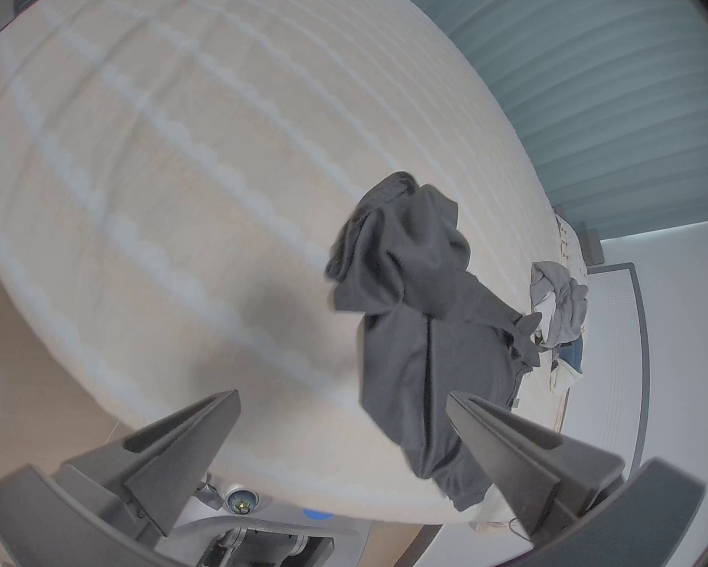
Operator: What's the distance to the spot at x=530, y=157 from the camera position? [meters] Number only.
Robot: 1.103
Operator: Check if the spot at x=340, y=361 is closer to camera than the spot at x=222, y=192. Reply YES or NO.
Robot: NO
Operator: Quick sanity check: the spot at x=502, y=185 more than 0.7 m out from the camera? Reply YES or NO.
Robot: NO
